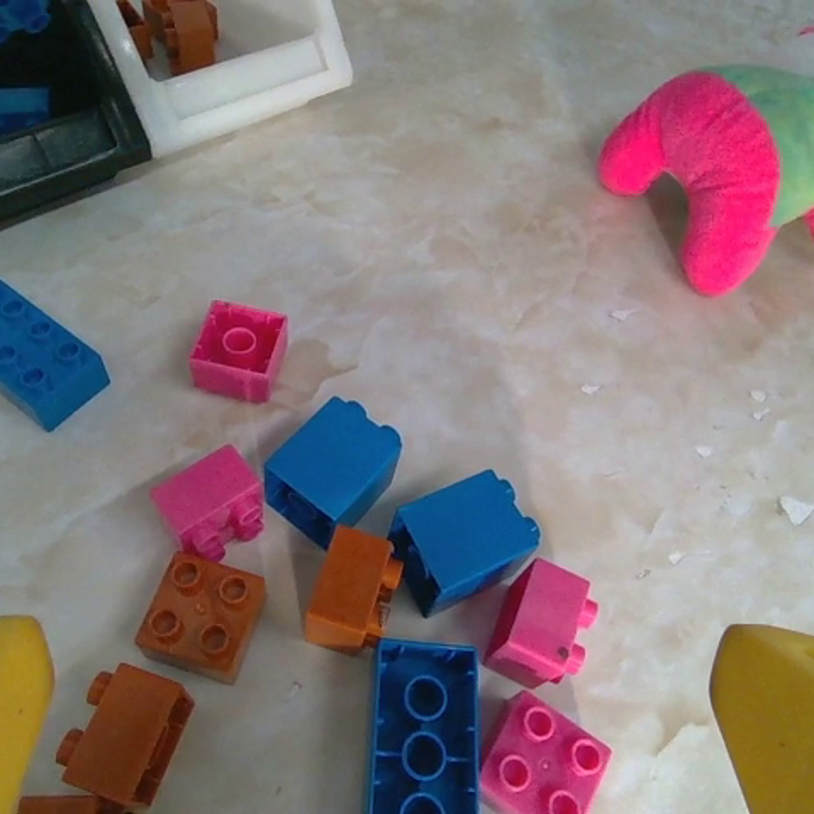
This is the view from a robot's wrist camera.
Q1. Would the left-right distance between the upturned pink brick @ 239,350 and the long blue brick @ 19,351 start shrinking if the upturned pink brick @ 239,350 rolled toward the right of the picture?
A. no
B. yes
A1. A

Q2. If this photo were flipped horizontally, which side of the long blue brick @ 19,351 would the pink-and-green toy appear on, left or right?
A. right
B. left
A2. B

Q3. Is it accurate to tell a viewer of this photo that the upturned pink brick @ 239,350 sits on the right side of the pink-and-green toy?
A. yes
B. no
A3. B

